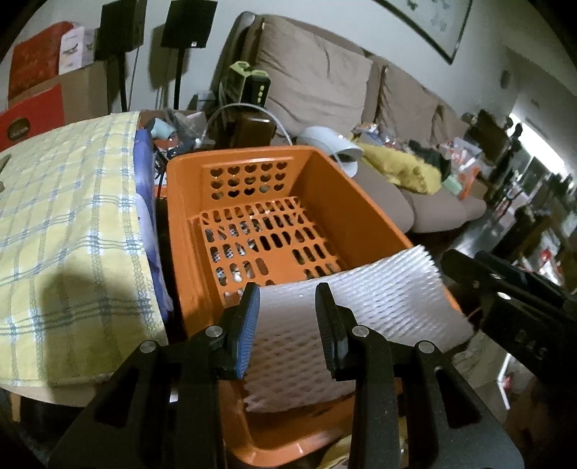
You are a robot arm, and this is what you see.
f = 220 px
which is nearer, the spot at pixel column 133, row 267 or the spot at pixel column 175, row 242 Answer: The spot at pixel column 133, row 267.
which is nearer, the spot at pixel column 256, row 294 or the spot at pixel column 342, row 298 Answer: The spot at pixel column 256, row 294.
which is nearer, the spot at pixel column 299, row 276 or the spot at pixel column 187, row 62 Answer: The spot at pixel column 299, row 276.
What's the camera depth reading for the spot at pixel column 308, row 44 (centimeters)? Answer: 64.1 cm.
How much distance lies between the spot at pixel column 308, row 44 and the spot at pixel column 175, row 242, point to point (centimeters)? Answer: 89.8 cm.
How far apart, point to point, are the spot at pixel column 342, row 298 and the spot at pixel column 187, row 62 (centimeters)? Answer: 110.4 cm.
